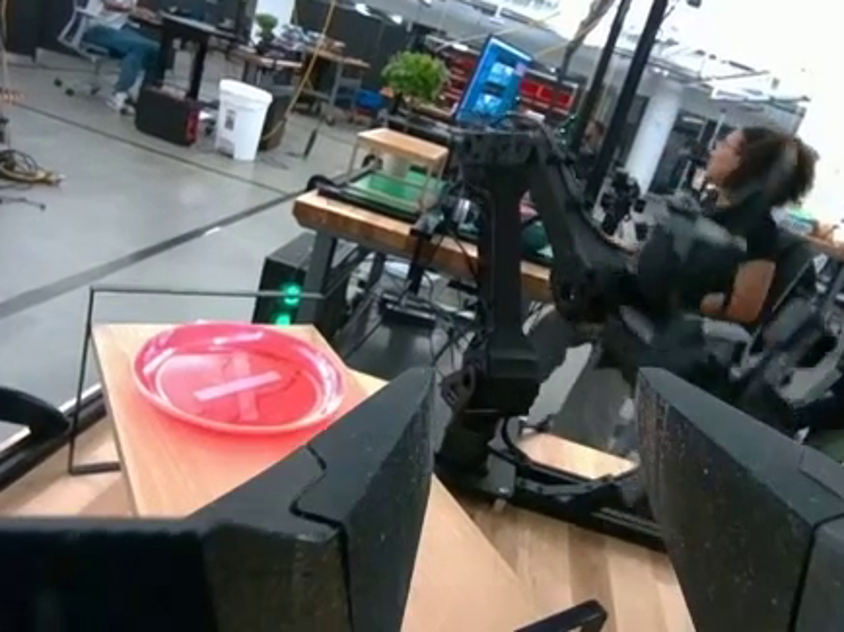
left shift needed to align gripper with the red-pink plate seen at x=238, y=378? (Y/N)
Y
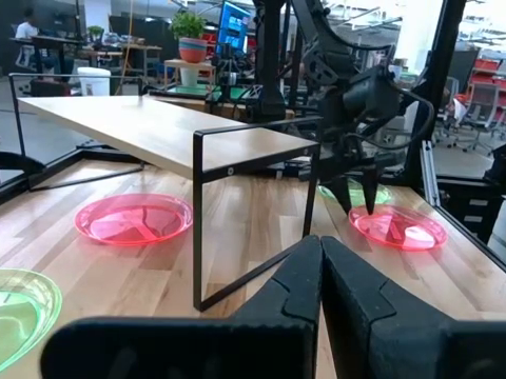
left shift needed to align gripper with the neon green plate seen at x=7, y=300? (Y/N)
Y
